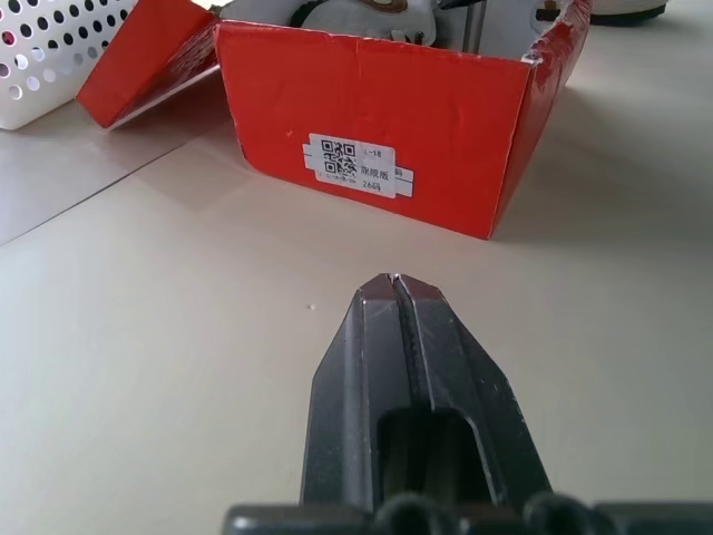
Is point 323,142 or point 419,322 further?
point 323,142

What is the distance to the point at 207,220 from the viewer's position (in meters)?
0.22

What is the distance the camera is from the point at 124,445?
142 mm

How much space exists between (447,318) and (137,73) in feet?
0.80

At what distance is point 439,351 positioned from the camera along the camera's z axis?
0.221 ft

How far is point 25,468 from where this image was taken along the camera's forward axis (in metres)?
0.14

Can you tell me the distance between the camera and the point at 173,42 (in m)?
0.21

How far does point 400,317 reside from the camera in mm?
76

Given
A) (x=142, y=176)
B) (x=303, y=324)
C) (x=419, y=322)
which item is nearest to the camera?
(x=419, y=322)

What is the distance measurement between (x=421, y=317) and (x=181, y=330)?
0.420 feet

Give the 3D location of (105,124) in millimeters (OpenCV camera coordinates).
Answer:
(-162, -94, 282)

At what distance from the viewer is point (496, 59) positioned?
0.15 metres

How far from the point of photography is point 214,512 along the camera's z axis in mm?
127

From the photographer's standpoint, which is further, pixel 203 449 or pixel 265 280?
pixel 265 280

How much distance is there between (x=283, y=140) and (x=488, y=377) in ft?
0.61

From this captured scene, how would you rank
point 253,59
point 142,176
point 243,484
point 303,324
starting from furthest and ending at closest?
point 142,176, point 253,59, point 303,324, point 243,484

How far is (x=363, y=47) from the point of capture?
0.17 m

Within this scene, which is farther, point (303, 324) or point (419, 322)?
point (303, 324)

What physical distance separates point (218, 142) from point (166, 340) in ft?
0.49

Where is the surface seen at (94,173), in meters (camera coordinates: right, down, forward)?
(-0.152, -0.056, 0.253)

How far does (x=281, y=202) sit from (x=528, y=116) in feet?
0.41

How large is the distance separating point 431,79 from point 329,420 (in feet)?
0.48

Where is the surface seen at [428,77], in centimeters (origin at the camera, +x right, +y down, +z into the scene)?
(2.8, -7.4, 16.9)
